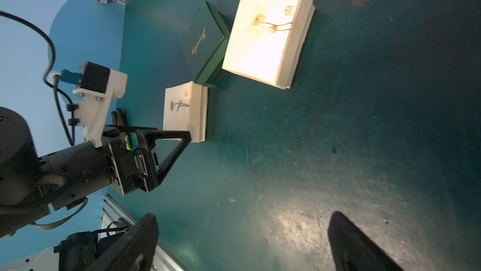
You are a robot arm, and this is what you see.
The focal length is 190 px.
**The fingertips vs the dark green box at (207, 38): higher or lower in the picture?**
lower

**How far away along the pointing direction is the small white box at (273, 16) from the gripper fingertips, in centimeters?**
15.6 cm

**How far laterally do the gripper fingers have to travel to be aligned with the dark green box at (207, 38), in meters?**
left 0.046 m

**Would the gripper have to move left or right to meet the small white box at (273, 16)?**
right

